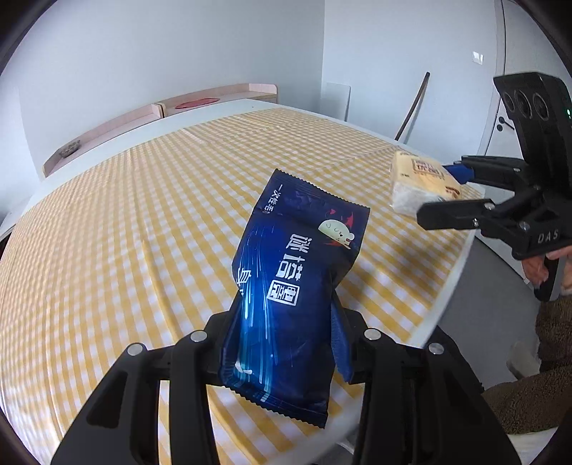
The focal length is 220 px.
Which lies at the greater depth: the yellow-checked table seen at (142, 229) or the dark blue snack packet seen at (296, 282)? yellow-checked table
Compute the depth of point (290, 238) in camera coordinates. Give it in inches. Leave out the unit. 5
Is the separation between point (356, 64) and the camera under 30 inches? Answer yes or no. no
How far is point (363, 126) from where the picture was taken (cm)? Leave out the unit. 180
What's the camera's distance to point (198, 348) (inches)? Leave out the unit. 3
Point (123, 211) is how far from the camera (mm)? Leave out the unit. 278
